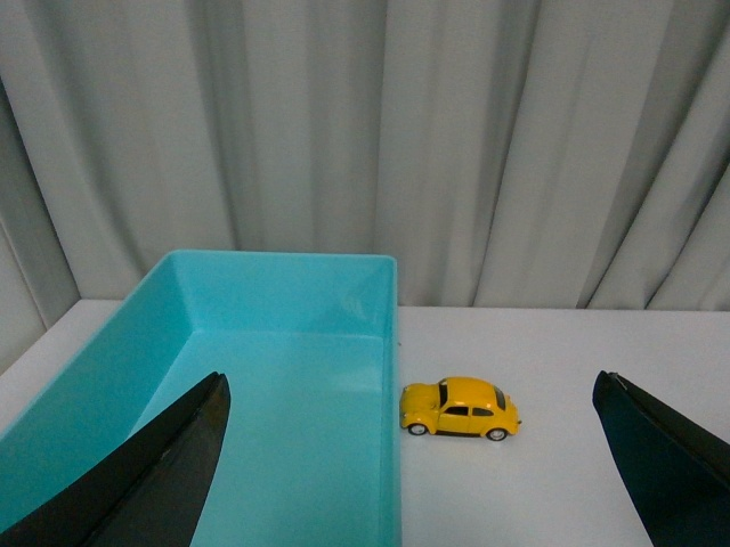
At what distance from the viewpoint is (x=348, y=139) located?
45.6 centimetres

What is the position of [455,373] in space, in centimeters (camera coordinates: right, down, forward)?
(9.4, 9.6, 47.0)

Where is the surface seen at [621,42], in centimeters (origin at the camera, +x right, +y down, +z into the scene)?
(21.9, -20.3, 38.5)

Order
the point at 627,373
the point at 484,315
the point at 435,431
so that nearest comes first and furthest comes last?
the point at 435,431 → the point at 627,373 → the point at 484,315

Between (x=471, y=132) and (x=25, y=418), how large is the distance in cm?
42.3

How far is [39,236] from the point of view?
50.7cm

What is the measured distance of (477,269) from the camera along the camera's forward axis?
547mm

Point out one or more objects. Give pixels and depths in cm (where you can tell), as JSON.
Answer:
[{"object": "yellow beetle toy", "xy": [459, 408], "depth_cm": 38.5}, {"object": "teal bin", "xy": [275, 296]}]

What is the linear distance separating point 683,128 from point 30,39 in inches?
23.86

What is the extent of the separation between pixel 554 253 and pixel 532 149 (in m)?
0.132

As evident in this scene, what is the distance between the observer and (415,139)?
1.464ft

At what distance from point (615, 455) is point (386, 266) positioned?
14.95 inches

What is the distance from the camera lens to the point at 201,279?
0.488 m

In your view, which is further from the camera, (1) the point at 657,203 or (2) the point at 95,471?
(1) the point at 657,203

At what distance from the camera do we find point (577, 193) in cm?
46.7

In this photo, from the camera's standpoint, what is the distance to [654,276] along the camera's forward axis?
0.544m

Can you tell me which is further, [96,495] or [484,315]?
[484,315]

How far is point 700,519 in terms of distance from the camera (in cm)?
7.3
